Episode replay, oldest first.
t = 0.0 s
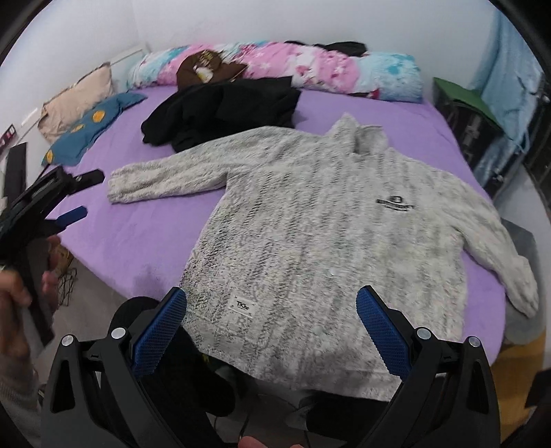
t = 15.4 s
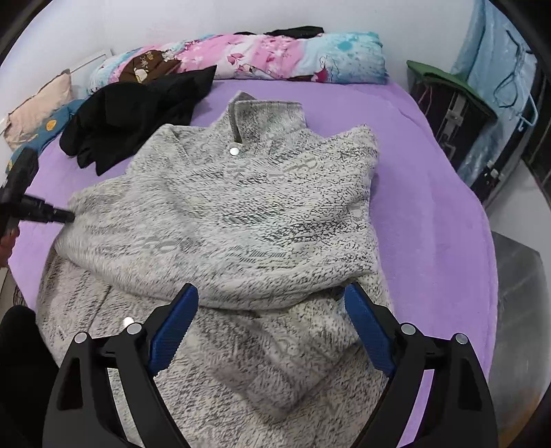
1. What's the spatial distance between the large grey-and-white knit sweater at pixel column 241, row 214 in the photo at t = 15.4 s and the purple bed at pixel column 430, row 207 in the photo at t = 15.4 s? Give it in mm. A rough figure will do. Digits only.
276
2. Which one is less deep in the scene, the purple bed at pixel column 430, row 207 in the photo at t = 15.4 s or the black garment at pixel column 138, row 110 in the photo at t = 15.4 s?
purple bed
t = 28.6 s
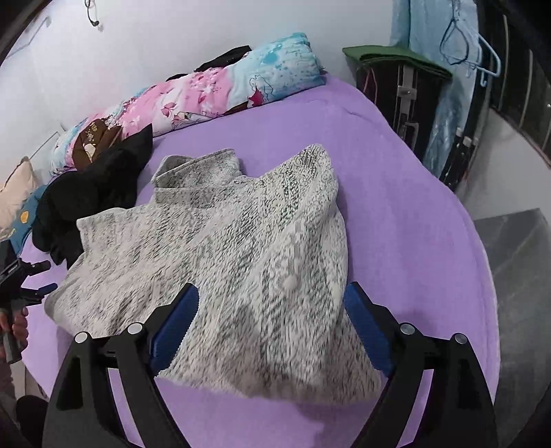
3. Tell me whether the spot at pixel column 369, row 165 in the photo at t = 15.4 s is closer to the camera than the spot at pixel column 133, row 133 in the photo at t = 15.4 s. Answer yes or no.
yes
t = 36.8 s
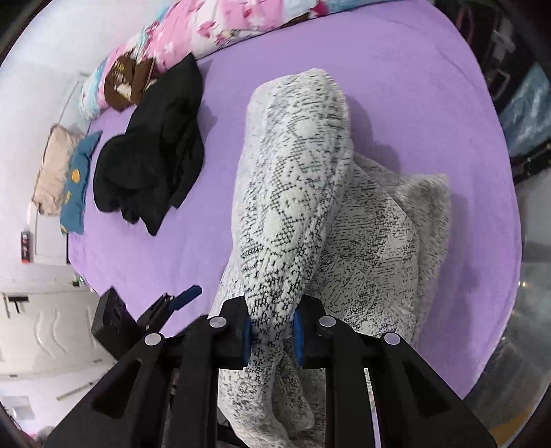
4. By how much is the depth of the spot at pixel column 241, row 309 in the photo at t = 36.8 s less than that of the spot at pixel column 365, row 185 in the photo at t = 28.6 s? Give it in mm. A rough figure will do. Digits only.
199
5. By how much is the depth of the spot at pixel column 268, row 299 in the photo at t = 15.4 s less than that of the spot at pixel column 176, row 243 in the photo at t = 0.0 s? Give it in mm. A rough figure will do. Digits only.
250
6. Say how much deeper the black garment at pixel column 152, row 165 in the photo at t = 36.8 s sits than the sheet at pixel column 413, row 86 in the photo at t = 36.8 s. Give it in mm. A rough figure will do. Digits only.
166
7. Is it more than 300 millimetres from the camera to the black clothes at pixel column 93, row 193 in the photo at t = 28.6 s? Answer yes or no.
yes
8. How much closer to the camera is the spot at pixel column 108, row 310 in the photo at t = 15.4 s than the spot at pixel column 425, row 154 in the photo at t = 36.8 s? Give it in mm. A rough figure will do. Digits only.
34
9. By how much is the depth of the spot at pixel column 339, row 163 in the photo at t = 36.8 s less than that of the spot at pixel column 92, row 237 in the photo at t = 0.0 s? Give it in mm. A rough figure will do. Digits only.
359
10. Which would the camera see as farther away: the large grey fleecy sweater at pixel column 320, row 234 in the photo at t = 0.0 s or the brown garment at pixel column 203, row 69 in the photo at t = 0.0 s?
brown garment
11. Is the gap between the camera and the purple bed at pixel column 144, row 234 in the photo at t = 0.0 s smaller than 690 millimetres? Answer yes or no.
yes
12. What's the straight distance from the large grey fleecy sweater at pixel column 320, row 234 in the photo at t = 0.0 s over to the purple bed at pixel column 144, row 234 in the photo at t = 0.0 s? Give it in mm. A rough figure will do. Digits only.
404
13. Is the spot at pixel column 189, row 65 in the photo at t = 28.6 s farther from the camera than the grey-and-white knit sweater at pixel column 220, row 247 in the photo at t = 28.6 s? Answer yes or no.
yes
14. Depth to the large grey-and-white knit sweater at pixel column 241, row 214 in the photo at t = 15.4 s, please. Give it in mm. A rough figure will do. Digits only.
232
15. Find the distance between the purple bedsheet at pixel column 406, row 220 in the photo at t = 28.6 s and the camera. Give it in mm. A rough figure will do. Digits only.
222
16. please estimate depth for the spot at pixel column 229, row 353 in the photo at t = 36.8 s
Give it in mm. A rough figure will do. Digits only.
68
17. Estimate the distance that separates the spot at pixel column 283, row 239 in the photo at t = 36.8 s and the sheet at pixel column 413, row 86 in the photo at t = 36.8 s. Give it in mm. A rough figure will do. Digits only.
382
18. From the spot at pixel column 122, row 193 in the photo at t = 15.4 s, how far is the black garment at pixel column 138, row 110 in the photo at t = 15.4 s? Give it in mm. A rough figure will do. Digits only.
287
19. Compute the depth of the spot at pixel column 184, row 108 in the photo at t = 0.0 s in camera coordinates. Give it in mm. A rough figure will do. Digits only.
525
